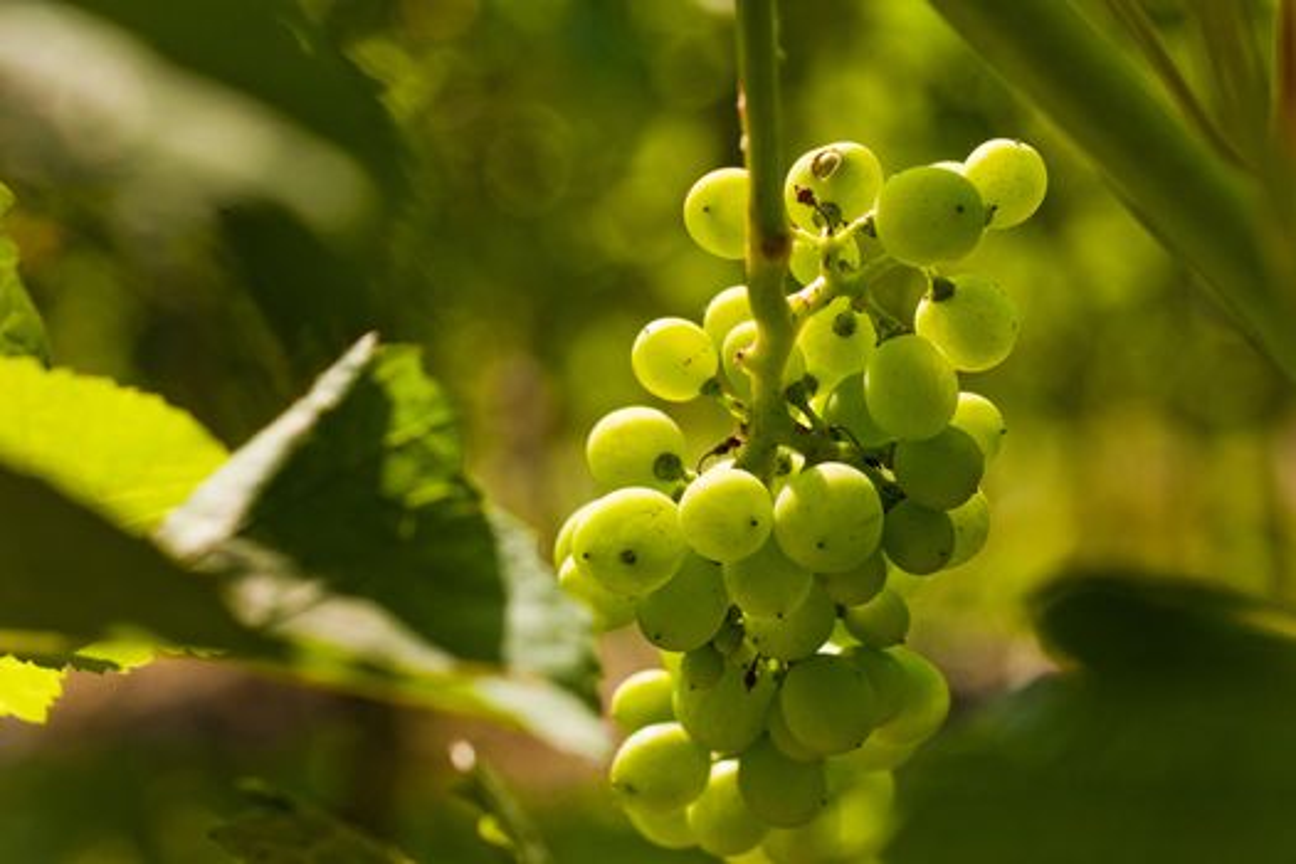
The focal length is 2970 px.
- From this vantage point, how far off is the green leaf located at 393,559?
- 364 mm
